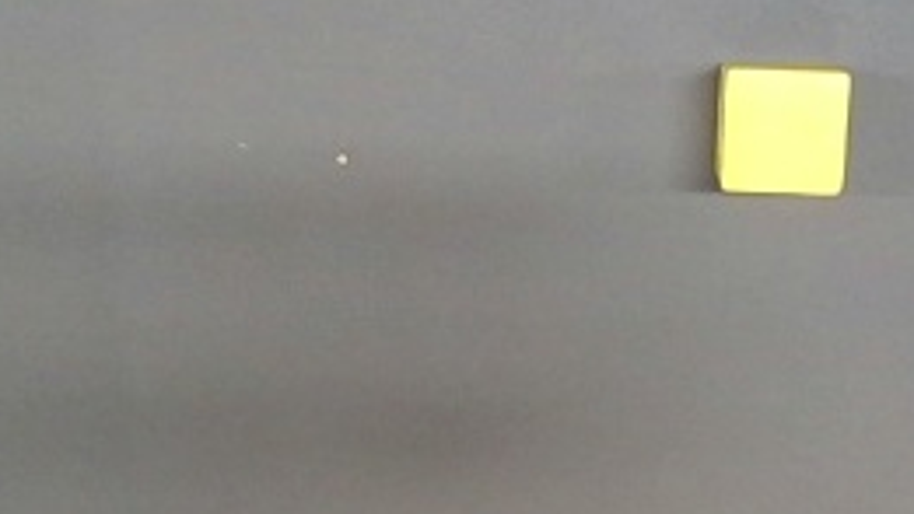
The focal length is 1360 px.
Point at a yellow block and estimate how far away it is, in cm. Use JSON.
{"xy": [782, 117], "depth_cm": 54.4}
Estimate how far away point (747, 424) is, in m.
0.62
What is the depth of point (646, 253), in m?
0.61
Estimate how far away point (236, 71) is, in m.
0.60
